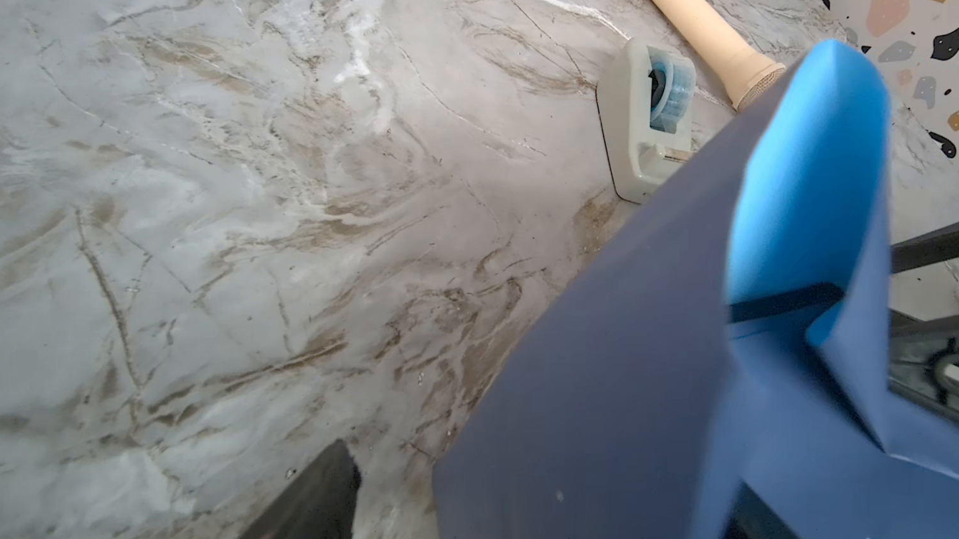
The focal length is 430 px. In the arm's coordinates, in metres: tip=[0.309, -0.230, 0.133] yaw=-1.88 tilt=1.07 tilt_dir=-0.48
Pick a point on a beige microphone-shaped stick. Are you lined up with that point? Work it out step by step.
Beige microphone-shaped stick: pixel (747, 72)
Spot straight below the gripper: (433, 497)
Gap right in the image ≈ 0.245 m
Gap up in the image ≈ 0.305 m
Image right, in the arm's axes = (cos(yaw), sin(yaw)) = (cos(-1.88), sin(-1.88)) = (-0.304, -0.953)
Image up, in the arm's axes = (-sin(yaw), cos(yaw)) = (0.953, -0.304)
Move = gap right × image right + gap up × image up = 0.245 × (-0.304, -0.953) + 0.305 × (0.953, -0.304) = (0.216, -0.326) m
New position = tip + move = (0.309, -0.230) + (0.216, -0.326) = (0.525, -0.556) m
Distance to move = √(0.216² + (-0.326)²) = 0.391 m
Lined up (within 0.02 m)? 0.391 ≥ 0.02, so no
